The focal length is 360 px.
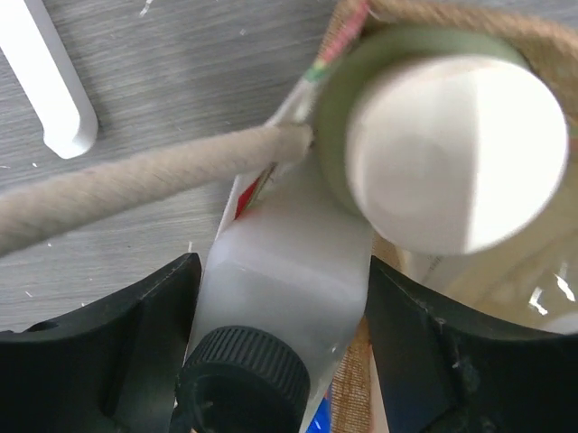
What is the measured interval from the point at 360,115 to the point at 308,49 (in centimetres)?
15.6

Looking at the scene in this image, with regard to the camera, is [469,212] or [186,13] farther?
[186,13]

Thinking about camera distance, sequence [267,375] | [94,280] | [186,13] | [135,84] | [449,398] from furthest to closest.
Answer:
[94,280]
[135,84]
[186,13]
[267,375]
[449,398]

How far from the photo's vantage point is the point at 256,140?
0.319 ft

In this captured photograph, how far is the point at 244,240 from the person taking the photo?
10.6 cm

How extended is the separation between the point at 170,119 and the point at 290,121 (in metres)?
0.168

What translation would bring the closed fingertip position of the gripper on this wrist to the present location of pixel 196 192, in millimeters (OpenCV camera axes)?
(-64, -39, 118)

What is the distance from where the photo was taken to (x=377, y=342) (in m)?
0.124

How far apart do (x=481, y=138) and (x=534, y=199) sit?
0.065 feet

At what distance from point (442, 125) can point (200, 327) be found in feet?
0.289

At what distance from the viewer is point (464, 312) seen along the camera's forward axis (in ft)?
0.280

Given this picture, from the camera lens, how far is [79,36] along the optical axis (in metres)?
0.233

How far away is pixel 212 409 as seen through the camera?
0.094m

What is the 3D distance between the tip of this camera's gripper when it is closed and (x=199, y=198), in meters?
0.139

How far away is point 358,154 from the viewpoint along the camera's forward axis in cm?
8.4

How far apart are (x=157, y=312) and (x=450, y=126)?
0.300ft

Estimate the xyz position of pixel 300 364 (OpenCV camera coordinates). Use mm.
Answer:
(5, 41, 99)

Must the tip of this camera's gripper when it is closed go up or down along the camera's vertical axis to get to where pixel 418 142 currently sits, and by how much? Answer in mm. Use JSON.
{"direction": "up", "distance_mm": 35}

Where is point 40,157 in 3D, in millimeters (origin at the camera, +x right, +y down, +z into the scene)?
(-191, -49, 275)

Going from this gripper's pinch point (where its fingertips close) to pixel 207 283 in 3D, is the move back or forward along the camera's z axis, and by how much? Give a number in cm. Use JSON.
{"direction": "back", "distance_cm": 4.1}

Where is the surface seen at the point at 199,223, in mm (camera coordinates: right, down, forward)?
(-67, 2, 278)

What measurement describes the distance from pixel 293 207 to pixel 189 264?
0.048 metres

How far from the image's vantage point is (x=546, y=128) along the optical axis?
0.073 metres

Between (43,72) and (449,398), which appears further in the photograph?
(43,72)

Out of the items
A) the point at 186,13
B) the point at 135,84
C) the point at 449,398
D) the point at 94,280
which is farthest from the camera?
the point at 94,280

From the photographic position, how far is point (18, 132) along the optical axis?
26.8cm

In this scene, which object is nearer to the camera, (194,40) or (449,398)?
(449,398)
